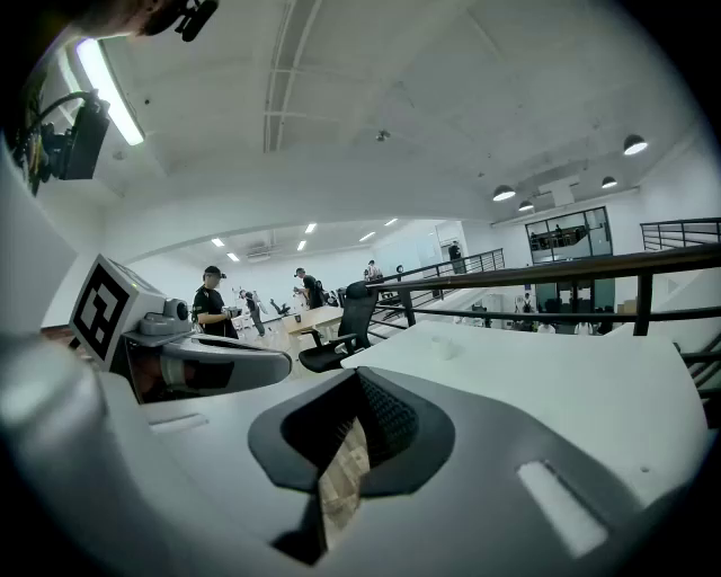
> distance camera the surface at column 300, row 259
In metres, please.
5.720 metres
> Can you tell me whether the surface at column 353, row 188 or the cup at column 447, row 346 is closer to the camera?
the cup at column 447, row 346
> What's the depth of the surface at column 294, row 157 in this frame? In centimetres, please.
216.4 centimetres
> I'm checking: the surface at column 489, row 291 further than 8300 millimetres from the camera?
no
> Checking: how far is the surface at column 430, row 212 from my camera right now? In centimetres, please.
362.9 centimetres
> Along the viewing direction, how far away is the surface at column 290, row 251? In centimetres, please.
561.2 centimetres
